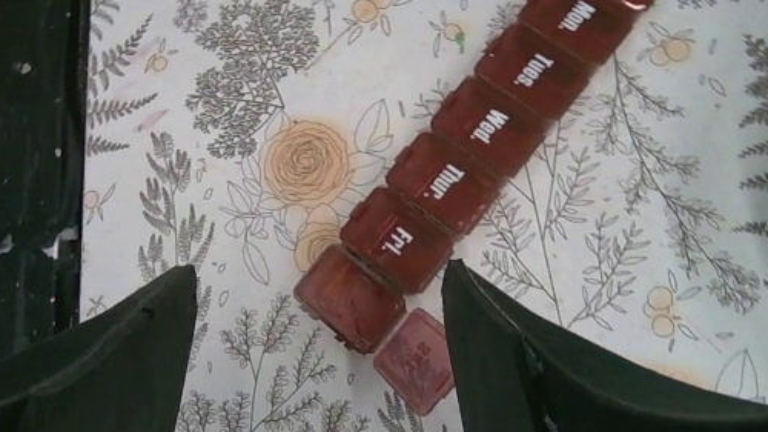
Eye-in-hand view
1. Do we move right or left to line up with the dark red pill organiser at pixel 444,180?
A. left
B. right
B
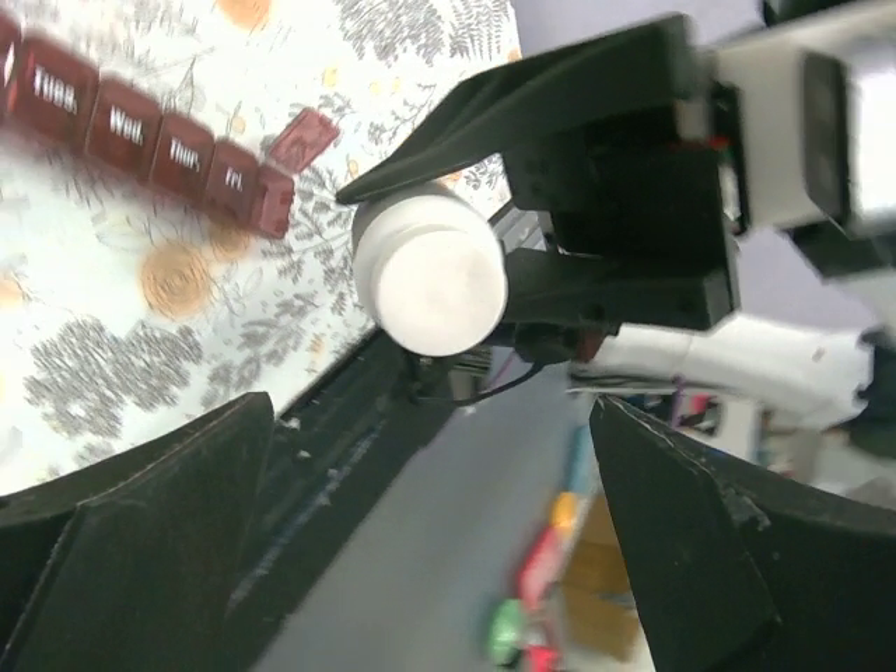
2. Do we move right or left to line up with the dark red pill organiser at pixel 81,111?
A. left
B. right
A
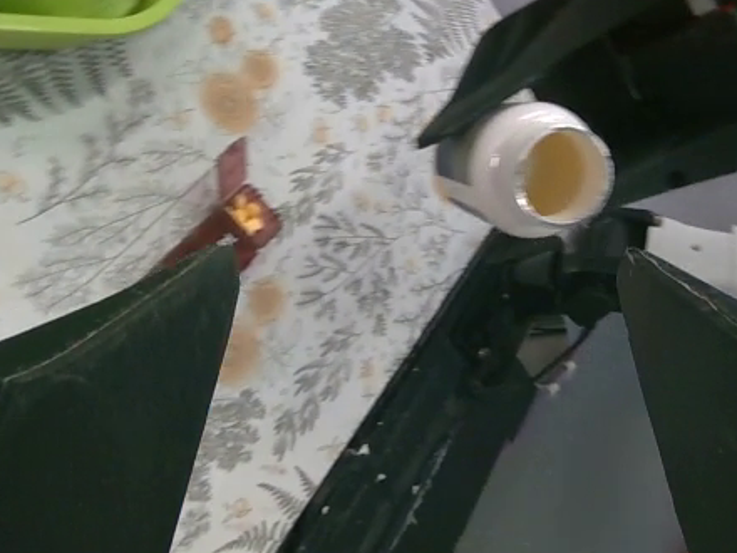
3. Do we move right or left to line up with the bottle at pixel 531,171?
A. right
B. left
A
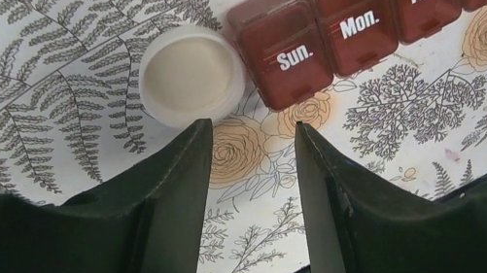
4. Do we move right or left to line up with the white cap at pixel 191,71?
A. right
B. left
B
